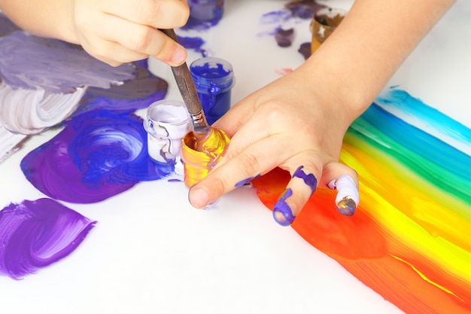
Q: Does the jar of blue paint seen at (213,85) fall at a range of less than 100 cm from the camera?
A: Yep.
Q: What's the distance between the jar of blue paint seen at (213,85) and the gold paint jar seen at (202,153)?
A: Roughly 6.5 cm.
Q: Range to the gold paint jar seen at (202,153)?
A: Roughly 44.9 cm.
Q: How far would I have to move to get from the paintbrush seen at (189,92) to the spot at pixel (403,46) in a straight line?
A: Roughly 16.5 cm.
